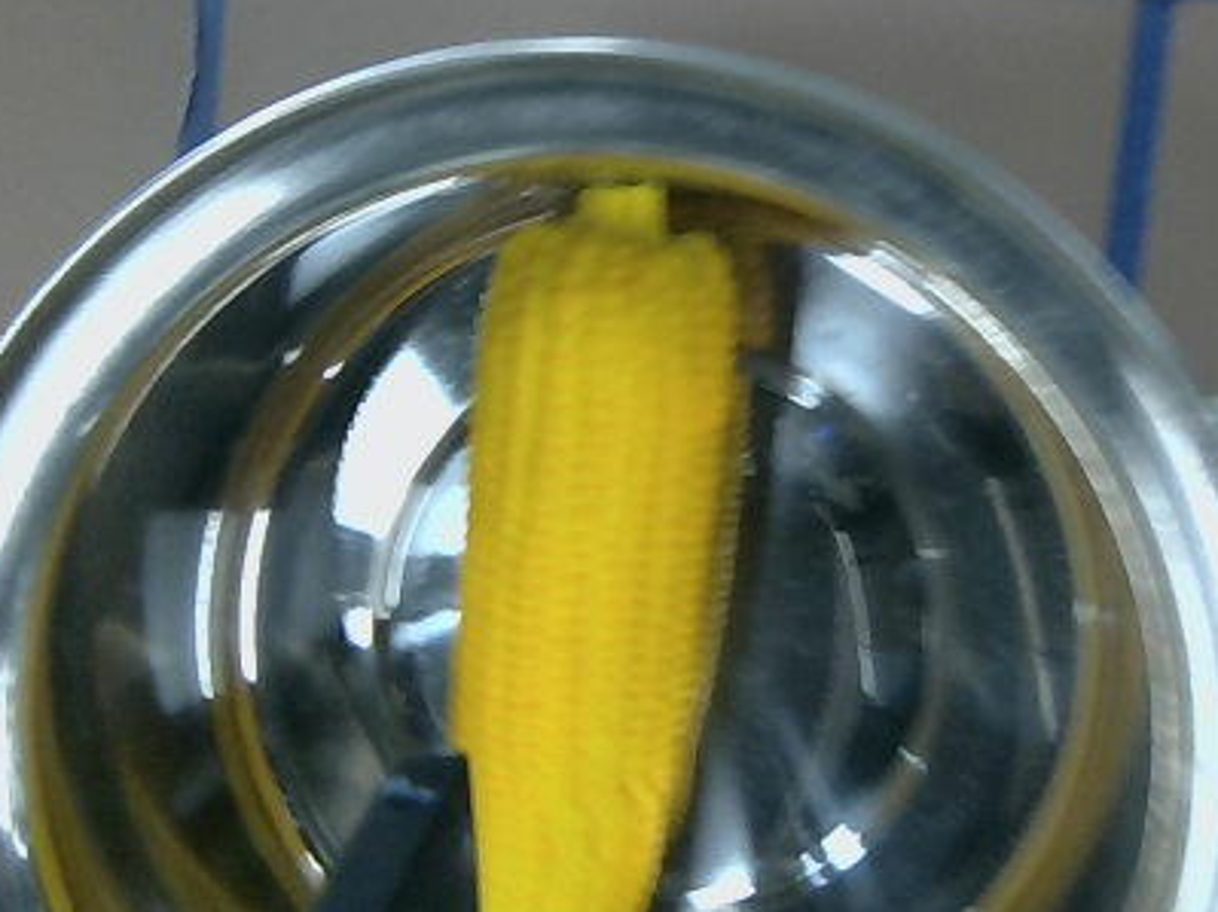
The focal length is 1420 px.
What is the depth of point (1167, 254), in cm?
34.9
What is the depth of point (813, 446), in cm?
31.1
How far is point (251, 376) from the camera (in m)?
0.283
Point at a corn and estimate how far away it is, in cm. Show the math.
Position in the image: (605, 398)
Edges: (463, 580), (725, 600)
Size in the image = √((725 - 463)² + (600 - 580)²) = 263 px
True size ≈ 5.3 cm
Distance from the camera = focal length · true size / size in the image = 1420 · 5.3 / 263 = 28.6 cm
